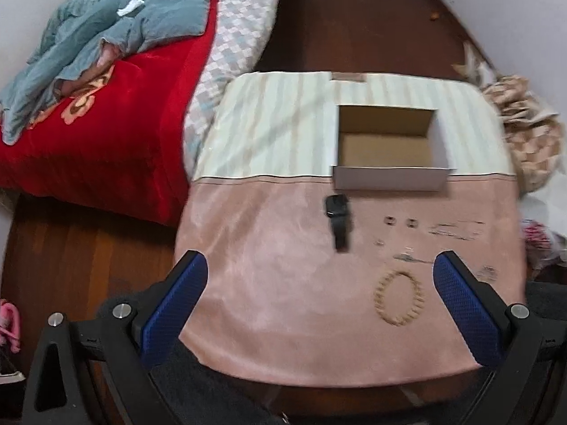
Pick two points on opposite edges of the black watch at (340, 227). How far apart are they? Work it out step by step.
True span ≈ 8.7 cm
Edge pixels: (334, 194), (345, 251)
Span in the image = sqrt((345 - 334)^2 + (251 - 194)^2) = 58 px
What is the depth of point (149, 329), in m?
0.061
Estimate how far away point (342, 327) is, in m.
0.332
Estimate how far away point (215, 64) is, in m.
0.597
